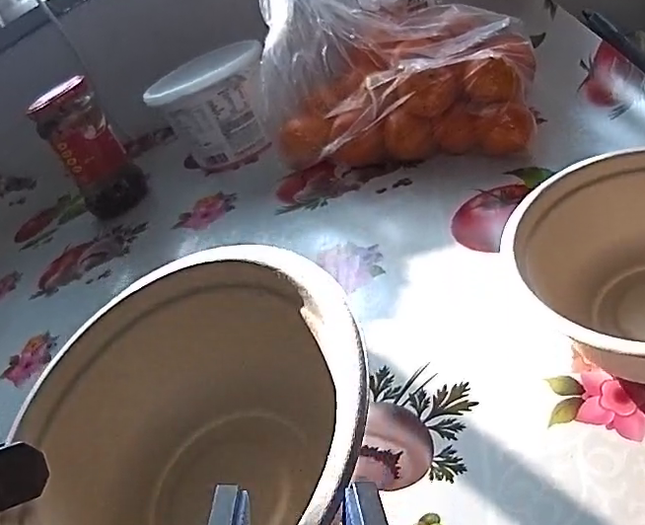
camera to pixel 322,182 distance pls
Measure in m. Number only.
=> 0.460
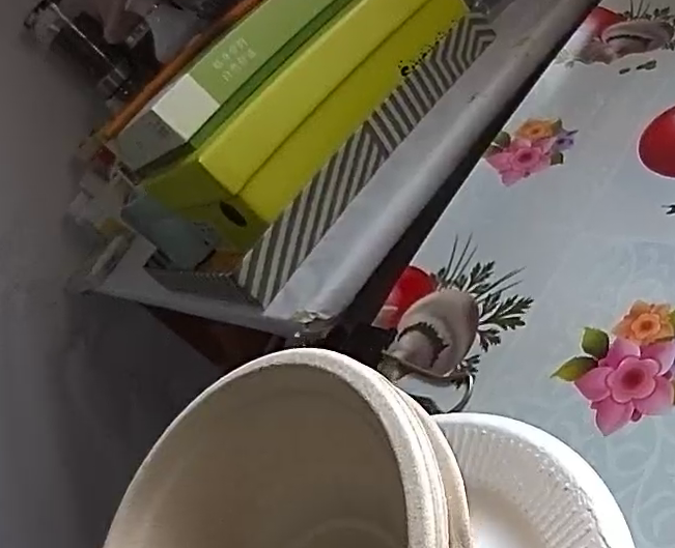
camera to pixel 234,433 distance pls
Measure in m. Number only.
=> 0.189
